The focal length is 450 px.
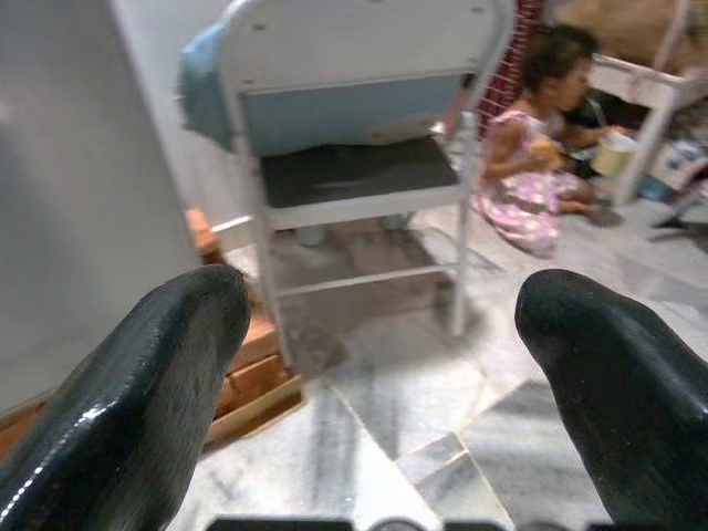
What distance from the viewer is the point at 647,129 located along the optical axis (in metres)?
1.272

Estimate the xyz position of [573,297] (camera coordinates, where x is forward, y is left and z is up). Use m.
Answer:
(0.084, -0.041, -0.006)

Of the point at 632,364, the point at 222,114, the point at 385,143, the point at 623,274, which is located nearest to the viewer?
the point at 632,364

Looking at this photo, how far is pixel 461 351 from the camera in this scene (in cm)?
101.3

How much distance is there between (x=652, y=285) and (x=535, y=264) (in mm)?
297

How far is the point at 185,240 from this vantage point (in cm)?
72.2

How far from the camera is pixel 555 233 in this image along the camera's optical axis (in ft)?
4.064

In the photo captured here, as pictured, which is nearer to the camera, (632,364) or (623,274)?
(632,364)

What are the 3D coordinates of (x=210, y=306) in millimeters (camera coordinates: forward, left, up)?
(82, 26, -7)

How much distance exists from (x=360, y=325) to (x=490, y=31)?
663 millimetres

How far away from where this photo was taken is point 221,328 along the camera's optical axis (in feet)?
0.292

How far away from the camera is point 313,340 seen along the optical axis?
103.9 cm

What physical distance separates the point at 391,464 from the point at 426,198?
494mm

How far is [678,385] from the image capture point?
0.061 m

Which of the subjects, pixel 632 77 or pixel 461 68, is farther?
pixel 632 77

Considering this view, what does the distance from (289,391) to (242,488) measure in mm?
189

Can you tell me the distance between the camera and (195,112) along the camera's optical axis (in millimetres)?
708

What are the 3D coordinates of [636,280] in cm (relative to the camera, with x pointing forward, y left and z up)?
(118.9, -75.0, -3.7)

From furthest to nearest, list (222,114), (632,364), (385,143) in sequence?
(385,143) → (222,114) → (632,364)

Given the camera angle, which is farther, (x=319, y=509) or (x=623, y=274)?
(x=623, y=274)

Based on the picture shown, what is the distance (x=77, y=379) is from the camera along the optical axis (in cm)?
6.2

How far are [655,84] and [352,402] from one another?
1.158m
